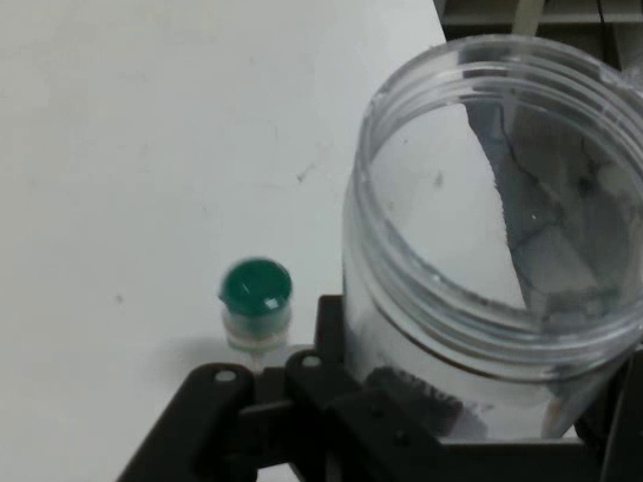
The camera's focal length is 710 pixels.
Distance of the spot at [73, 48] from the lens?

Looks like 64.5 cm.

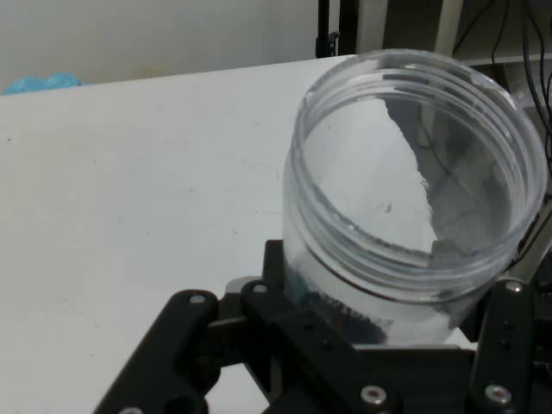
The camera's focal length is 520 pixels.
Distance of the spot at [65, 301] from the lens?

Looks like 53.2 cm.

